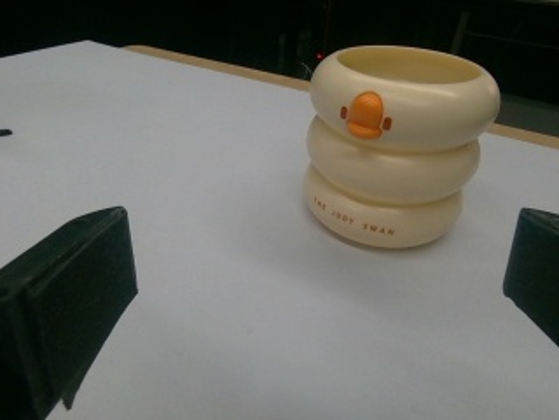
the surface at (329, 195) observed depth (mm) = 222
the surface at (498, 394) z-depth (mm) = 158
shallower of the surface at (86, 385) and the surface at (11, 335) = surface at (11, 335)
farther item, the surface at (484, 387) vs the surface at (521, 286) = surface at (484, 387)
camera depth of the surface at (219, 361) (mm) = 169
